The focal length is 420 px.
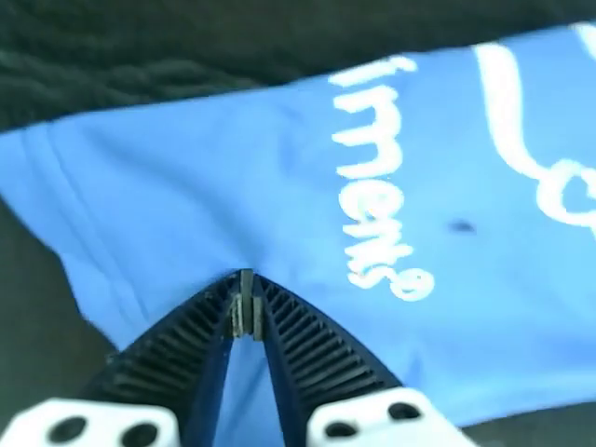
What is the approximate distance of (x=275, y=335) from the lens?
0.100 meters

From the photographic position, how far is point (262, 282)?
0.118 metres

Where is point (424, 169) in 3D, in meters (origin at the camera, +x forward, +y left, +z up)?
(0.114, -0.037, 0.013)

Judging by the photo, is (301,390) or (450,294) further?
(450,294)

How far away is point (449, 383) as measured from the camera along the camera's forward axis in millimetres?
142

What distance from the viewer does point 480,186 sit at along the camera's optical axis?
118mm

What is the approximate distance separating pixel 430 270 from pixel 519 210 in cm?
3.0

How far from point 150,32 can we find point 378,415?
0.326ft

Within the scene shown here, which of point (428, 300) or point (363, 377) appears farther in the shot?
point (428, 300)

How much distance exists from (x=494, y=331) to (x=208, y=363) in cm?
9.5

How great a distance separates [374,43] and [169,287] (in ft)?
0.279

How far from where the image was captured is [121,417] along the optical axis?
0.072m

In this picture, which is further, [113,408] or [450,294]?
[450,294]

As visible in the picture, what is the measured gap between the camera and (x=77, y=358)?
5.75 inches

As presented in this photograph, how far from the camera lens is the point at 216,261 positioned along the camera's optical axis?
117 mm

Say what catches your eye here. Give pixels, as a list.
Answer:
- blue fabric (186,187)

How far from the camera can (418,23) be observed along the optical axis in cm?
10.7

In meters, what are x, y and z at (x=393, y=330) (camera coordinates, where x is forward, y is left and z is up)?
(0.132, -0.033, -0.035)
